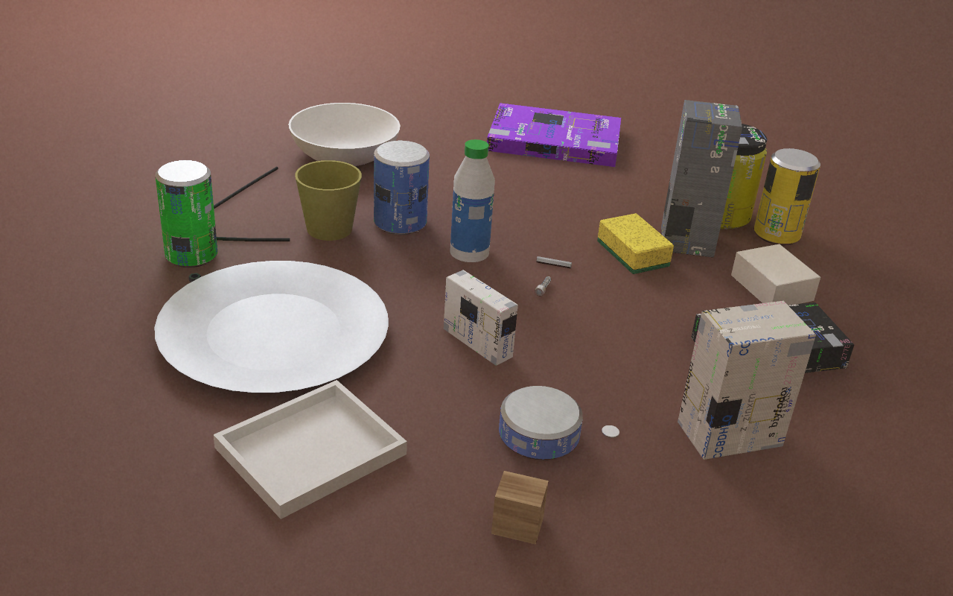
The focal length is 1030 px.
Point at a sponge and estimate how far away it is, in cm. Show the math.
Position in the image: (635, 243)
Edges: (608, 218), (662, 267)
Size in the image = sqrt((662 - 608)**2 + (267 - 218)**2) = 73 px
Real size ~ 10.2 cm
Distance = focal length * real size / size in the image = 1030 * 10.2 / 73 = 143.9 cm
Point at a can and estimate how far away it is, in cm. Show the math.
Position in the image: (786, 196)
Edges: (763, 191), (809, 202)
Size in the image = sqrt((809 - 763)**2 + (202 - 191)**2) = 47 px
Real size ~ 6.4 cm
Distance = focal length * real size / size in the image = 1030 * 6.4 / 47 = 140.3 cm
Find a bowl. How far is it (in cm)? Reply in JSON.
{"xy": [343, 131], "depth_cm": 164.3}
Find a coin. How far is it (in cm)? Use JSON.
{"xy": [610, 431], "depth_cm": 108.9}
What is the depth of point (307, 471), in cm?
100.9
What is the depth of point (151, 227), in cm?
138.6
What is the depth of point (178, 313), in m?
1.20
